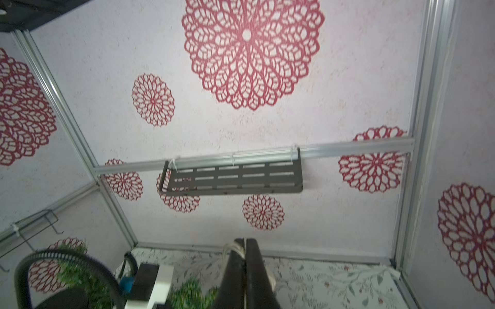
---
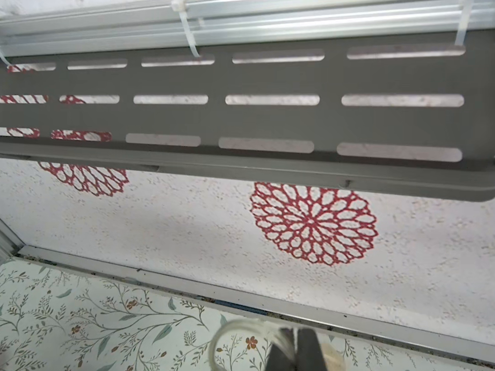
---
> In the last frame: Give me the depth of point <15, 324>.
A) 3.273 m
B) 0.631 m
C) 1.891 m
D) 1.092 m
B)
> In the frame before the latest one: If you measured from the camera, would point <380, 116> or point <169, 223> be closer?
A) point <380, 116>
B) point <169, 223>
A)
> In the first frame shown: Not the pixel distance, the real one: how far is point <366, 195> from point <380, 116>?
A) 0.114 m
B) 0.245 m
B)
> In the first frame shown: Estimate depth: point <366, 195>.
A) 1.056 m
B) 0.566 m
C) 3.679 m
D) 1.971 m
B)
